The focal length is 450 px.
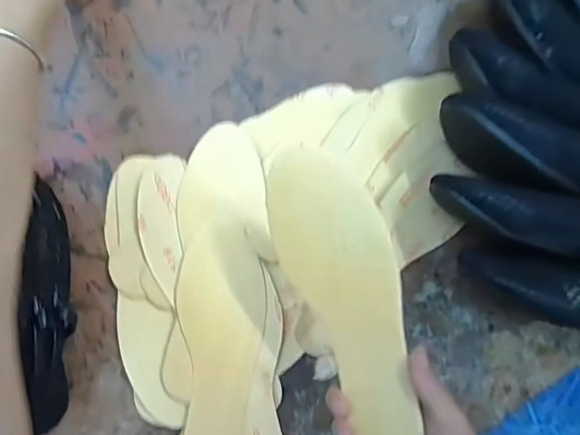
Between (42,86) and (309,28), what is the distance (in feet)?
0.828

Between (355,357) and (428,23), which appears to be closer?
(355,357)

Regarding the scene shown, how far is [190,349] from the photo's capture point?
1.273 ft

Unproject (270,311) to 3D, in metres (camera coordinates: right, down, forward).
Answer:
(-0.019, 0.081, 0.396)

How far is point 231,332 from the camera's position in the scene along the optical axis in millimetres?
392

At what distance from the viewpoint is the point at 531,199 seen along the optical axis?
343 mm

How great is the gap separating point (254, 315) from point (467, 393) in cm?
19.9

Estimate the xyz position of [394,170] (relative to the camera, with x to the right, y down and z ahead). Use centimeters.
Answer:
(8.7, -4.0, 40.3)

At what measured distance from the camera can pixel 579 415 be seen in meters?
1.118

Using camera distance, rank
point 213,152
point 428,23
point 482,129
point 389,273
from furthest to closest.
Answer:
point 428,23
point 213,152
point 482,129
point 389,273

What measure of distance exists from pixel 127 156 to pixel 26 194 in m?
0.172

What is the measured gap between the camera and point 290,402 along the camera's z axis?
41.1cm

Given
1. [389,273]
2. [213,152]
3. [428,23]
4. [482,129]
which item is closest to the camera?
[389,273]

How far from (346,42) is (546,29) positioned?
151mm

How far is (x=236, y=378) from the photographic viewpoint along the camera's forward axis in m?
0.394

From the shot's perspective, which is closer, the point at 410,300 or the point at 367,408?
the point at 367,408

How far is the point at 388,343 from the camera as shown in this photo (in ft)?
1.062

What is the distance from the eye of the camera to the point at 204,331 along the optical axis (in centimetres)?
38.7

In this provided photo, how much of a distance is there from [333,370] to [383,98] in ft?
0.761

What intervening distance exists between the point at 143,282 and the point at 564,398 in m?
1.091

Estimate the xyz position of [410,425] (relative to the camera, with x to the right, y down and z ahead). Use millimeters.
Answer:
(83, 147, 337)

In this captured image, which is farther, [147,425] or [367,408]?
[147,425]

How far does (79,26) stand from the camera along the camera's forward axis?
40.2cm
